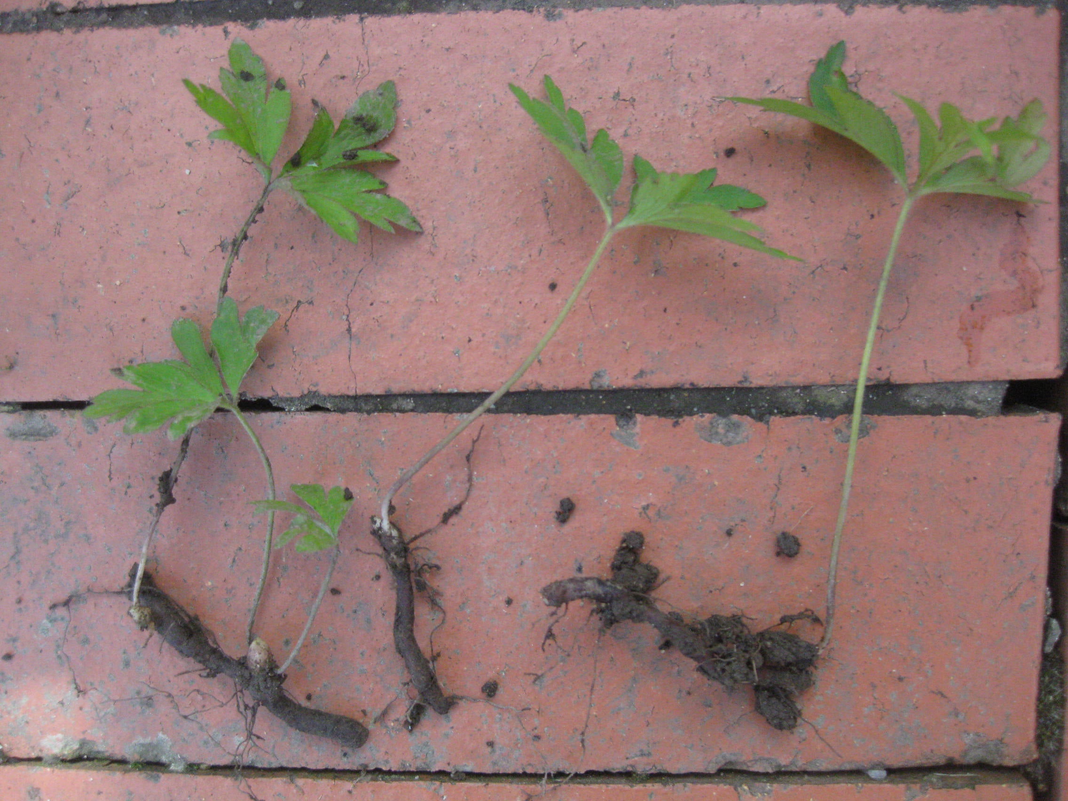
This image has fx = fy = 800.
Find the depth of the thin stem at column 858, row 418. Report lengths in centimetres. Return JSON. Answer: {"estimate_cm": 15.9}
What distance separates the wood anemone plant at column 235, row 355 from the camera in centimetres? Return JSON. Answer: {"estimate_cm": 16.8}
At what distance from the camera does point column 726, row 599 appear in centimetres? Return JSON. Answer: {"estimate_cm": 17.0}
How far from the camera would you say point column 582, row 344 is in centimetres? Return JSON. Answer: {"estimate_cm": 17.0}
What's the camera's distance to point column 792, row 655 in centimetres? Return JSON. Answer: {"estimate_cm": 16.0}
